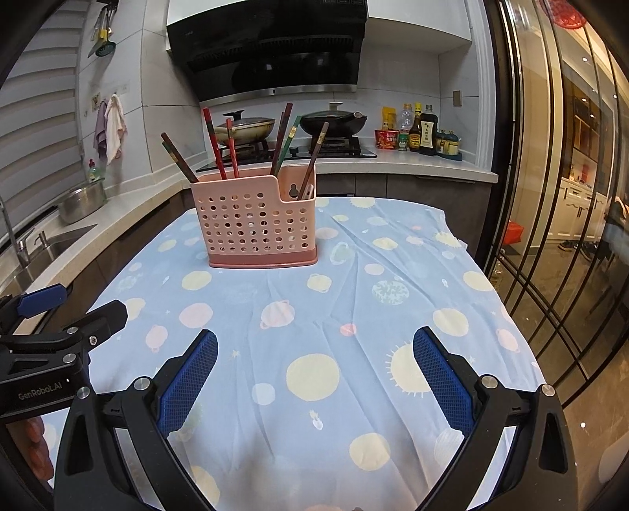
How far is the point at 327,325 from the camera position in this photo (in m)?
0.275

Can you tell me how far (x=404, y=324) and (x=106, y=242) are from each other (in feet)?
2.197

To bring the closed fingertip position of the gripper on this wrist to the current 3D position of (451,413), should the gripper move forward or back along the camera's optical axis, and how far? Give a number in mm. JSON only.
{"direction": "back", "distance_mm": 62}

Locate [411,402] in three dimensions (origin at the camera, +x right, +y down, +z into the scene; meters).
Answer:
(0.088, 0.127, 0.186)

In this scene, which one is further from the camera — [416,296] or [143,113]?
[143,113]

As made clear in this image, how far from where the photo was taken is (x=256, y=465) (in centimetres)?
14.2

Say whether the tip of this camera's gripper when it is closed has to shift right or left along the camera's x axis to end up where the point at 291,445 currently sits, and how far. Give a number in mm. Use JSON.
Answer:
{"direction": "left", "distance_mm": 21}

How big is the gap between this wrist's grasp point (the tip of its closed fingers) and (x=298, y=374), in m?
0.118

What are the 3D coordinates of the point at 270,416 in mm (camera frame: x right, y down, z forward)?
(-40, 135, 183)

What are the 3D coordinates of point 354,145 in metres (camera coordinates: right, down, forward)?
(0.168, -0.527, 0.984)

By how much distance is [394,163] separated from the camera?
0.795 meters

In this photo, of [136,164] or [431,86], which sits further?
[431,86]

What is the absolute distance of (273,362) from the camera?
23.4cm

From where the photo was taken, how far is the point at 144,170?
779 mm

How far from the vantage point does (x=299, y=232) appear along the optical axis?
35.6 cm

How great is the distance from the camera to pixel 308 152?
100.7 centimetres

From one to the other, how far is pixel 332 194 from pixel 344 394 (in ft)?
2.541

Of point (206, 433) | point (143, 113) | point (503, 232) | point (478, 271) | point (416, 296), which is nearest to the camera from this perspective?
point (206, 433)

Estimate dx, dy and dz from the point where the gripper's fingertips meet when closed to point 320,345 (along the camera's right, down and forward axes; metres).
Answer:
(0.004, 0.050, 0.122)

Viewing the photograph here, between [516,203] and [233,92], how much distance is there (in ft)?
4.945

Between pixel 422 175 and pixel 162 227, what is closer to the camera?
pixel 162 227

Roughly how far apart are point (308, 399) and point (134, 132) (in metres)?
1.106

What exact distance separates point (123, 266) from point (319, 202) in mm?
573

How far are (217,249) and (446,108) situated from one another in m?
1.439

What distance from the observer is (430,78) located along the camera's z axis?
3.348 ft

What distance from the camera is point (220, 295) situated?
1.058 ft

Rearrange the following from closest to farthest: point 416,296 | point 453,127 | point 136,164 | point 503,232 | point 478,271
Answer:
point 416,296, point 478,271, point 136,164, point 503,232, point 453,127
